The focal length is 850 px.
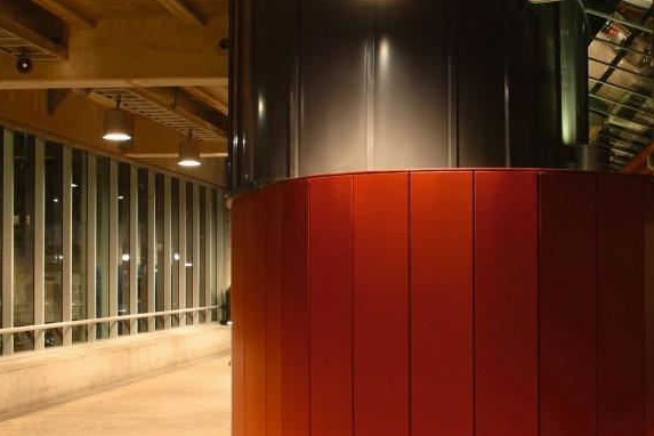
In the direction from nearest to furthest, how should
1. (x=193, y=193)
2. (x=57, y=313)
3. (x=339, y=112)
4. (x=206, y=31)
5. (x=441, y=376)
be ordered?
(x=441, y=376) → (x=339, y=112) → (x=206, y=31) → (x=57, y=313) → (x=193, y=193)

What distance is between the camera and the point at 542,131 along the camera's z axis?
7.93 meters

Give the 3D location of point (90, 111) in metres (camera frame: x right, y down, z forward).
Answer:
(-4.33, -1.97, 16.99)

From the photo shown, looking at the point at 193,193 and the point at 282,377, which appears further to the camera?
the point at 193,193

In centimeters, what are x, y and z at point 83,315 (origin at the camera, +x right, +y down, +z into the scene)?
(-469, 195, 1765)

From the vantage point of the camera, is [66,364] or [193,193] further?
[193,193]

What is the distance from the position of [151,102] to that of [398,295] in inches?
406

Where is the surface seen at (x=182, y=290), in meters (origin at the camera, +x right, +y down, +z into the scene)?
(-3.61, 1.88, 22.55)

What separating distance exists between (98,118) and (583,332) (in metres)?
13.6

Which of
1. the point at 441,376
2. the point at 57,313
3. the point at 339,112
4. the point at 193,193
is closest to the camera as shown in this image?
the point at 441,376

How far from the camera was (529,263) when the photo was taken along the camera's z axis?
17.8 ft

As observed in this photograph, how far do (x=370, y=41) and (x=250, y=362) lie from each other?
9.56 ft

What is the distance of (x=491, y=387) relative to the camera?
5.40 meters

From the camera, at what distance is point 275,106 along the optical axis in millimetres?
7901

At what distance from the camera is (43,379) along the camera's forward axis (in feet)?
43.4

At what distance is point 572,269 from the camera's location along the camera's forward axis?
215 inches

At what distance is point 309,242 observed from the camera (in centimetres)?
606

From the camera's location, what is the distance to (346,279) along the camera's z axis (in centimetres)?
582

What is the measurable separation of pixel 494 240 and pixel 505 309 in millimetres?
460

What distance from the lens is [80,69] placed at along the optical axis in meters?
12.5

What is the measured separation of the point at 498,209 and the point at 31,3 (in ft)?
27.8

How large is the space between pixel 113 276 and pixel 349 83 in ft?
40.3

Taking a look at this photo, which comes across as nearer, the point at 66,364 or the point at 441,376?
the point at 441,376
